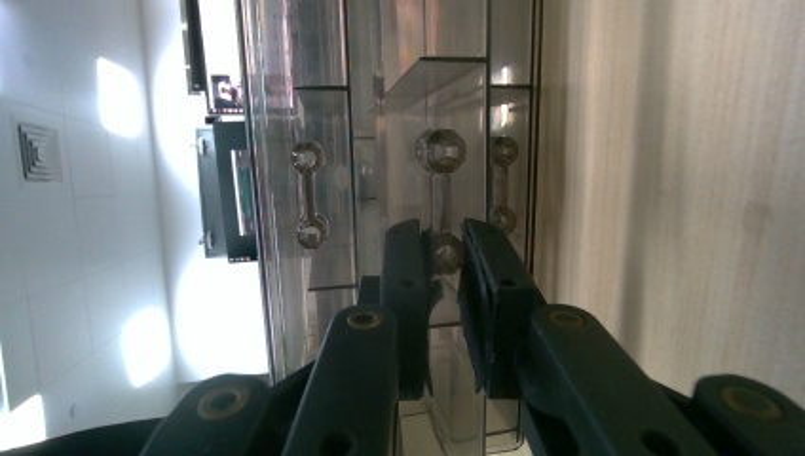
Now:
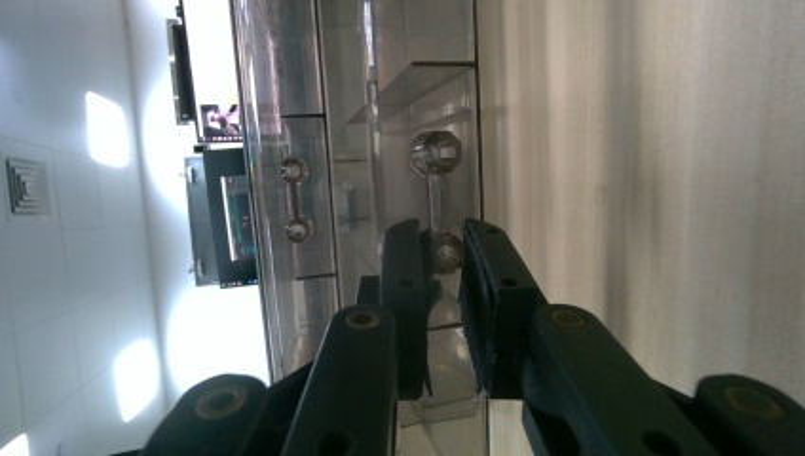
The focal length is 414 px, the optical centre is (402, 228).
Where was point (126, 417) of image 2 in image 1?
[137, 383]
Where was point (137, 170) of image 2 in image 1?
[148, 140]
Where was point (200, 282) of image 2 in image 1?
[209, 253]
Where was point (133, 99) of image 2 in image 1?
[145, 67]
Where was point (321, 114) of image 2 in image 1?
[344, 87]
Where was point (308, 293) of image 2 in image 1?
[317, 305]
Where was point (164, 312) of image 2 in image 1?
[173, 282]
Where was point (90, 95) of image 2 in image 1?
[101, 62]
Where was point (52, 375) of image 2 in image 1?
[65, 339]
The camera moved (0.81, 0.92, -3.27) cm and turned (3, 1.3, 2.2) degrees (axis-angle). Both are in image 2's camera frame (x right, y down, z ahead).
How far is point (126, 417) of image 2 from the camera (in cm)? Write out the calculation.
Match in image 1: (137, 383)
Lens distortion: small
Corrected for the turn = (137, 383) rotated by (-3, -1.3, -2.2) degrees = (124, 422)
Shift in y = 422 − 417 = 5 px, too small to triangulate
Estimated depth ≈ 311.9 cm
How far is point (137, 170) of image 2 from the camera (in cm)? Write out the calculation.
Match in image 1: (148, 140)
Lens distortion: small
Corrected for the turn = (148, 140) rotated by (-3, -1.3, -2.2) degrees = (134, 171)
Shift in x = 134 − 137 = -3 px, too small to triangulate
Estimated depth ≈ 342.4 cm
